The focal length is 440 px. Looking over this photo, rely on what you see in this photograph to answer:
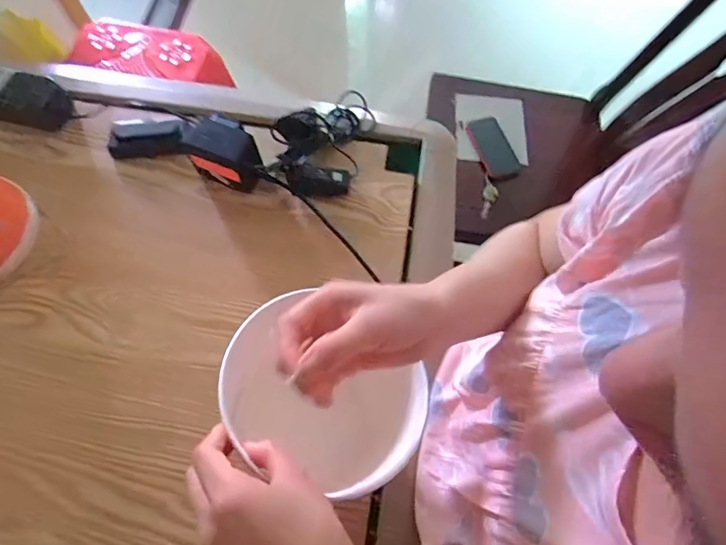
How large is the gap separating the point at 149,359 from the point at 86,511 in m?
0.15

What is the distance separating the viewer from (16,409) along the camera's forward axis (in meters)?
0.47

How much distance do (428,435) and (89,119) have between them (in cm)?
59.3

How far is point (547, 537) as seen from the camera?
28.2 centimetres

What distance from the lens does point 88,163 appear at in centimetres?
57.8

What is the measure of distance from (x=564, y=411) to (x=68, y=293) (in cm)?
53.2

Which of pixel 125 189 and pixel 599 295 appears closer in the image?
pixel 599 295

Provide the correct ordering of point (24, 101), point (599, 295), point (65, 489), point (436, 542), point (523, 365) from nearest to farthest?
point (599, 295) → point (523, 365) → point (436, 542) → point (65, 489) → point (24, 101)

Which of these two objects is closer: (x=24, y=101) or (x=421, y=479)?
(x=421, y=479)

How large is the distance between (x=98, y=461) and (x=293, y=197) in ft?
1.17

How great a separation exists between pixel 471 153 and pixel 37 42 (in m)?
1.04

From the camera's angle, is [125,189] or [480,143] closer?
[125,189]

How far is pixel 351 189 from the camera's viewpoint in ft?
1.89

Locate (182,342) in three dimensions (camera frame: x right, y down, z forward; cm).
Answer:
(-20.3, 7.9, 49.8)

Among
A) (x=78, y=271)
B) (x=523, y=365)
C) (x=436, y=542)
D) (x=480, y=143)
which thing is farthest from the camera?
(x=480, y=143)

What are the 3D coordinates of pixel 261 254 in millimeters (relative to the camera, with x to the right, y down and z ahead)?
(-125, -23, 548)

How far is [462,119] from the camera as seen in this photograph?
3.377ft

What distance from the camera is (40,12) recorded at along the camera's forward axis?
1078mm

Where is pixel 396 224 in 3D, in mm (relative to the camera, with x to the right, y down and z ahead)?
(43, -62, 568)

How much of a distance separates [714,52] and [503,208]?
1.418 feet

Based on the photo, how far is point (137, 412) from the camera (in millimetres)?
468

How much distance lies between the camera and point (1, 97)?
571mm

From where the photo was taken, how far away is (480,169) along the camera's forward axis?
99.2 centimetres
